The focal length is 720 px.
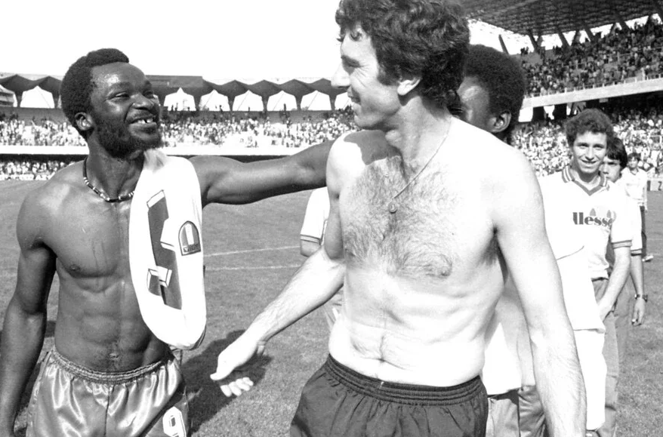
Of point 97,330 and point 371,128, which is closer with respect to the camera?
point 371,128

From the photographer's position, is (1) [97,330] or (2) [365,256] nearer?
(2) [365,256]

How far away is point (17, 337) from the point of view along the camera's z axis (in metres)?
3.25

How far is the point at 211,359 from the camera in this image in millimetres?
7420

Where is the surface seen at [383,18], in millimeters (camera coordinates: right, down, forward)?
(165, -638, 2295)

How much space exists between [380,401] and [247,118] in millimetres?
67935

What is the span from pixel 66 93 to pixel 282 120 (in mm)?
66434

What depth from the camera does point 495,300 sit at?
240 cm

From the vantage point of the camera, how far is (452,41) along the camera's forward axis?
2.32 m

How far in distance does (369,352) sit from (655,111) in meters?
45.8

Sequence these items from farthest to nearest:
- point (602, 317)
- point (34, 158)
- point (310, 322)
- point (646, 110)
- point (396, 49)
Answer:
point (34, 158)
point (646, 110)
point (310, 322)
point (602, 317)
point (396, 49)

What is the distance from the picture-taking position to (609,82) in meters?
46.6

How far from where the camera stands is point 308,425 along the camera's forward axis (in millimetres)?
2521

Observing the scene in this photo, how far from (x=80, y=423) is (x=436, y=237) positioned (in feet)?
5.94

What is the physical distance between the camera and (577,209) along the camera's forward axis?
5002 mm

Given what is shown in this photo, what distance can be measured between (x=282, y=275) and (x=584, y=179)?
770 centimetres

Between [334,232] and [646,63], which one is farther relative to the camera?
[646,63]

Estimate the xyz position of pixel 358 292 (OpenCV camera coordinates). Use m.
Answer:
(0.09, 0.25, 2.48)

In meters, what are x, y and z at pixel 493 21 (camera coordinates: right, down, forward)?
(12.61, -15.35, 56.16)

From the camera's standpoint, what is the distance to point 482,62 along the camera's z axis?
2.91 m

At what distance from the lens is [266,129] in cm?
6560

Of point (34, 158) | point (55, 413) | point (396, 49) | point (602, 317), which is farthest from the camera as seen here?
point (34, 158)

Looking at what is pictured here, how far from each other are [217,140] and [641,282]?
57862mm
